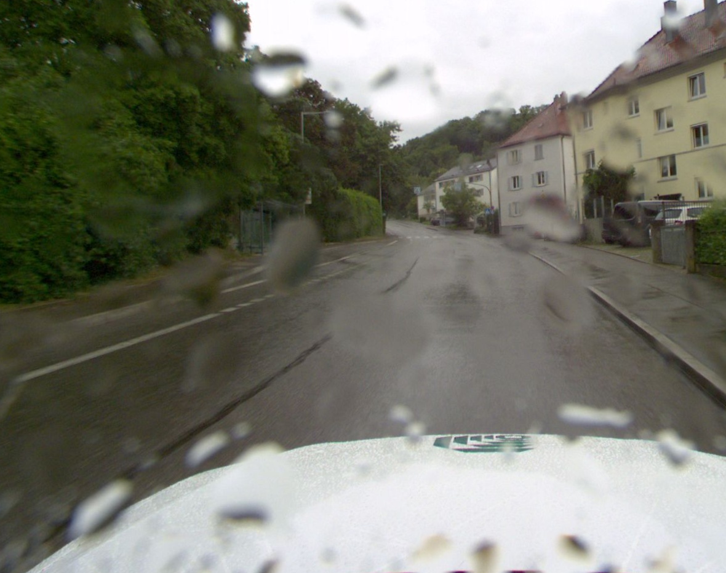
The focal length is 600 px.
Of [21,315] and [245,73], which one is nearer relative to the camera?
[21,315]

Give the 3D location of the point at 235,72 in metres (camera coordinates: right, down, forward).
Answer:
(-3.70, -6.43, 18.45)

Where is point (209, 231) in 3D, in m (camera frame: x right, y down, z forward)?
(-5.17, -2.03, 22.43)

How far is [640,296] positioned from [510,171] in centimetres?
5451

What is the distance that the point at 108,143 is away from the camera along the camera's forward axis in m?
13.8

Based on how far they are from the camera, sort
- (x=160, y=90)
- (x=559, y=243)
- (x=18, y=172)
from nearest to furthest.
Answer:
1. (x=18, y=172)
2. (x=160, y=90)
3. (x=559, y=243)

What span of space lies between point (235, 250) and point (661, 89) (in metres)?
24.5

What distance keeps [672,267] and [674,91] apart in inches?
842

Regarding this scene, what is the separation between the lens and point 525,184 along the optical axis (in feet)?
195

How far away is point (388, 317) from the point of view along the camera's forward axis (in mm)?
9606

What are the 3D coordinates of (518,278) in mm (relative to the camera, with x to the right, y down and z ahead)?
(4001, -184, 14713)

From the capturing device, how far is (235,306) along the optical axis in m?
11.9

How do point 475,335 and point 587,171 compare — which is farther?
point 587,171

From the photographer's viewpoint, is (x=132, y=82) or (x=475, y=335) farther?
(x=132, y=82)

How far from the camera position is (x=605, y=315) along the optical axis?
28.1ft

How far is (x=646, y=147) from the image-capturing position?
106ft

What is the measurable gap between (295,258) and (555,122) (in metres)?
39.9

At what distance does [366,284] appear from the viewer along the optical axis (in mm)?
14627

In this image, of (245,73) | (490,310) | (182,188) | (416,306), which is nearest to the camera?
(490,310)

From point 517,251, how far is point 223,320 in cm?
1873

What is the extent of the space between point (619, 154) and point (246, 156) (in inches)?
865

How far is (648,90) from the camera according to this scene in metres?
31.6

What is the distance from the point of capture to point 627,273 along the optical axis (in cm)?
1347
